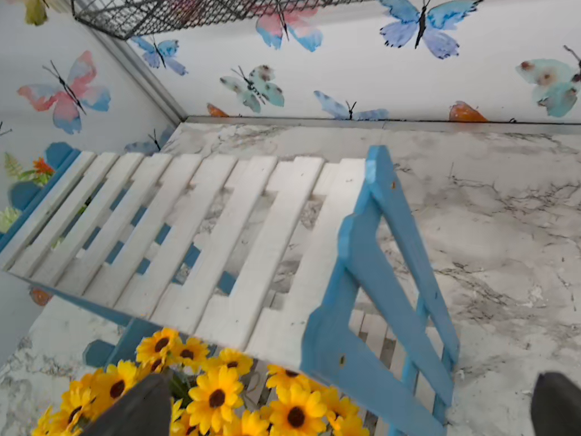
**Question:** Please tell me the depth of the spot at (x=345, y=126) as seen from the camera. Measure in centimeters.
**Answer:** About 63.4 cm.

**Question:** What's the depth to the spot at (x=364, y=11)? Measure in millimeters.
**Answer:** About 478 mm.

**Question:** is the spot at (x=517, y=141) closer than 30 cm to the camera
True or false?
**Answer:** False.

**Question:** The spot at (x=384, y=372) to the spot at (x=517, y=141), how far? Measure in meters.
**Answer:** About 0.407 m.

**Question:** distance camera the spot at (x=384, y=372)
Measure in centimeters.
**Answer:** About 19.7 cm.

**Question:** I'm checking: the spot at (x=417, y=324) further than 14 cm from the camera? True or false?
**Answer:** True.

